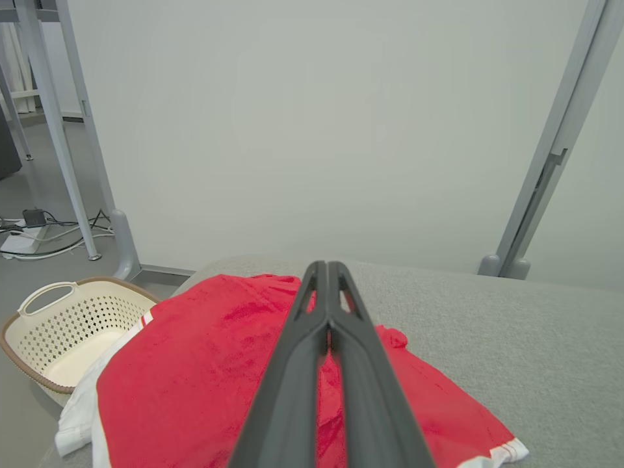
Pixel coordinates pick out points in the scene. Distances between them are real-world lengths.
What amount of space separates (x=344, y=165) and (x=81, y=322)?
718 millimetres

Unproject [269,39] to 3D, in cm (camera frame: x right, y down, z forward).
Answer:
(-7.9, -36.5, 61.4)

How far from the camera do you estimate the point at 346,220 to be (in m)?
0.762

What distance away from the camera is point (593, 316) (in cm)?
35.8

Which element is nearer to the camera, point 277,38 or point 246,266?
point 246,266

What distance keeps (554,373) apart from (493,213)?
0.490 m

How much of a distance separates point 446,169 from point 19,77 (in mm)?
3708

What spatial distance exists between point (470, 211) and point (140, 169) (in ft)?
2.539

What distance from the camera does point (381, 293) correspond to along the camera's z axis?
388 millimetres

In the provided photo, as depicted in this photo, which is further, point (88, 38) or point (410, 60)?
point (88, 38)

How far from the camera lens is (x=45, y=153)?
2050 mm

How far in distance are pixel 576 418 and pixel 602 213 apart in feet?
2.034

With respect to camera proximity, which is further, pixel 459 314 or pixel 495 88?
pixel 495 88

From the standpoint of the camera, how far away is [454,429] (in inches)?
7.67

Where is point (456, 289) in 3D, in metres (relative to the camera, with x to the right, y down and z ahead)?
(0.190, 0.073, 0.404)

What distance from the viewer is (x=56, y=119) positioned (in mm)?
899

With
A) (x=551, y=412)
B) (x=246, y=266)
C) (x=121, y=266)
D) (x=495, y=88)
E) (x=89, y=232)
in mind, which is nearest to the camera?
(x=551, y=412)

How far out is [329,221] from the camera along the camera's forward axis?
77.1 centimetres

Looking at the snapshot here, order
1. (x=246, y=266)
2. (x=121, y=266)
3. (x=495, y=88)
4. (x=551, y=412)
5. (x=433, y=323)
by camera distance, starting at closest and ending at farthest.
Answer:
(x=551, y=412)
(x=433, y=323)
(x=246, y=266)
(x=495, y=88)
(x=121, y=266)

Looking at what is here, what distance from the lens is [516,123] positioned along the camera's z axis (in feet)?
1.986

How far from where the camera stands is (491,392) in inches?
10.16

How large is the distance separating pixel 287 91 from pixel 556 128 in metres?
0.537

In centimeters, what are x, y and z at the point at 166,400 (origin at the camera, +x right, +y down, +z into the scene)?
(-9.5, 10.9, 20.9)
